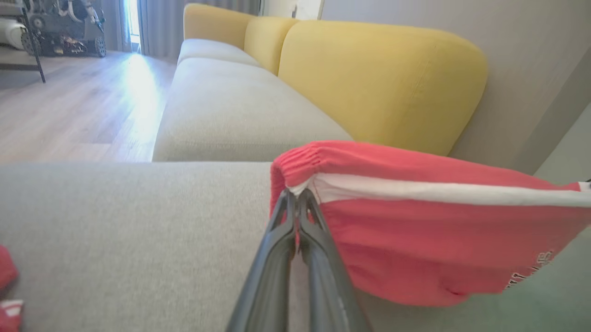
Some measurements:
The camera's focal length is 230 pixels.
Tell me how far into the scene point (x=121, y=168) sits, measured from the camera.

31.3 cm

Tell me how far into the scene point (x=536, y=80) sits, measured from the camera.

57.5 cm

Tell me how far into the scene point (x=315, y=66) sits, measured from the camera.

104.3 cm

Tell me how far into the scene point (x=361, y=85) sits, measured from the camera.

75.0 cm

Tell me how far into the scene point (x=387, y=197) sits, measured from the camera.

11.5 cm

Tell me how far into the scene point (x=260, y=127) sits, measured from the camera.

59.4 cm

